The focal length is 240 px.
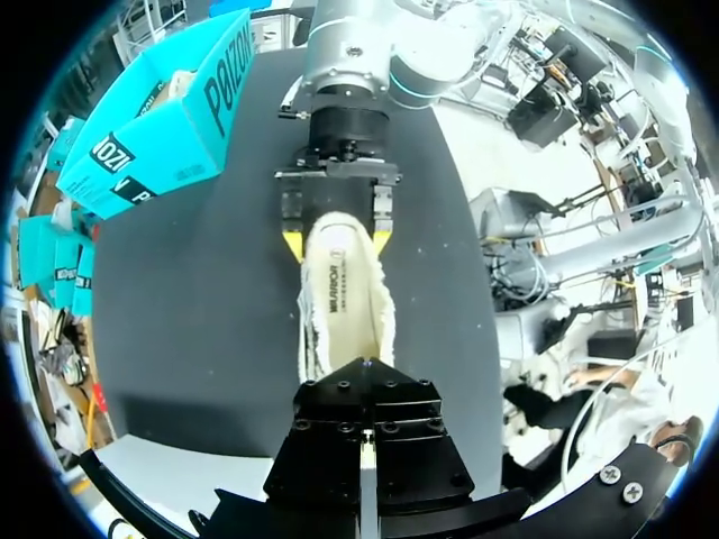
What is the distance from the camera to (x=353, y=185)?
311mm

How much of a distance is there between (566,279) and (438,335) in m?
0.913

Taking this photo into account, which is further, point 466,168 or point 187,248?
point 466,168

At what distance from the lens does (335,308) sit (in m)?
0.254

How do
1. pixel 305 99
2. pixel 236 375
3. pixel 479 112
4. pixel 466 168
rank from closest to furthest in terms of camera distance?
pixel 236 375
pixel 305 99
pixel 466 168
pixel 479 112

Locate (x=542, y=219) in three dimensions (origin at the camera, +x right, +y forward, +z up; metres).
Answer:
(0.889, 0.947, 0.293)

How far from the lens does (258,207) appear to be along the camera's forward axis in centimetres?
27.9

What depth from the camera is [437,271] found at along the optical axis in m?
0.315

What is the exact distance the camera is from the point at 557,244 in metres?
1.280

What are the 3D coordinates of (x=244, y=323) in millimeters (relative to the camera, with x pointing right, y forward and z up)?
(-146, 252, -56)

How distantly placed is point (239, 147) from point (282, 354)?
30.5cm

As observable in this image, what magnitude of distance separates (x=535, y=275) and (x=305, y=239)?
989 millimetres

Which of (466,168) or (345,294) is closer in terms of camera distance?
(345,294)

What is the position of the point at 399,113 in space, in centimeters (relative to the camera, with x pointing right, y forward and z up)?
(5.9, 36.0, 30.0)

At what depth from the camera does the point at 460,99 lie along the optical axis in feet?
4.487

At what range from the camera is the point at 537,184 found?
151.4cm

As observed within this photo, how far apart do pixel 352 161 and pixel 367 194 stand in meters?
0.128

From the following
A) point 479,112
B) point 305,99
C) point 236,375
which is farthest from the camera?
point 479,112

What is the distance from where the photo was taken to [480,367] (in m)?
0.307

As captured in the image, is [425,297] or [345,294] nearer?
[345,294]

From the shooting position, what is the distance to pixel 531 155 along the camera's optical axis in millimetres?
1591

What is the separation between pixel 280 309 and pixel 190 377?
0.526 ft

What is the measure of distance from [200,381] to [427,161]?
46.4 centimetres
